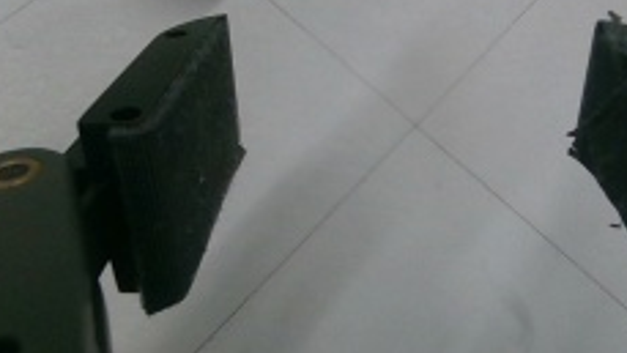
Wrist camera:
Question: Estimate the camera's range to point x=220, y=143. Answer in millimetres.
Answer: approx. 106 mm

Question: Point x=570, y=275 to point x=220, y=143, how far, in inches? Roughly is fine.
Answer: approx. 3 in

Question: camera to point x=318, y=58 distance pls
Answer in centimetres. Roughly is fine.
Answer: approx. 15 cm

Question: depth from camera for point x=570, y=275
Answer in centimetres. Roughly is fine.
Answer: approx. 14 cm

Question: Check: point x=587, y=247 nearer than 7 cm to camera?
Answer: no

